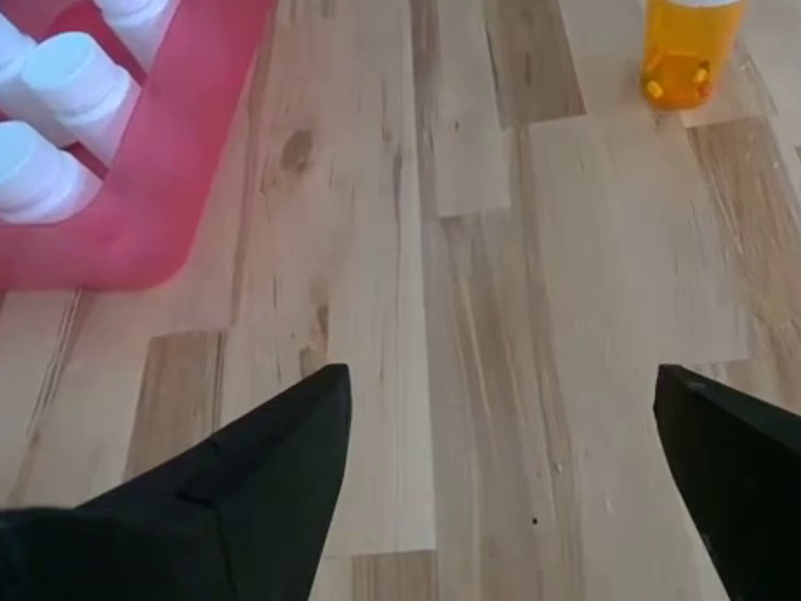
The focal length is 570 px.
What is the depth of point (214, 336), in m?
0.260
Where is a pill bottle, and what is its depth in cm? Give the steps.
Position in the image: (697, 2)
Opposite edges: (645, 36), (732, 44)
Span in the image = √((732 - 645)² + (44 - 36)²) = 87 px
True span ≈ 3.7 cm
Depth = focal length × true span / span in the image = 570 × 3.7 / 87 = 24.2 cm
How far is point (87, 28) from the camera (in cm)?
38.6
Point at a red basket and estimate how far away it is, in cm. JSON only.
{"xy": [119, 250], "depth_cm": 24.7}
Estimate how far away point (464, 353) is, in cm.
23.6
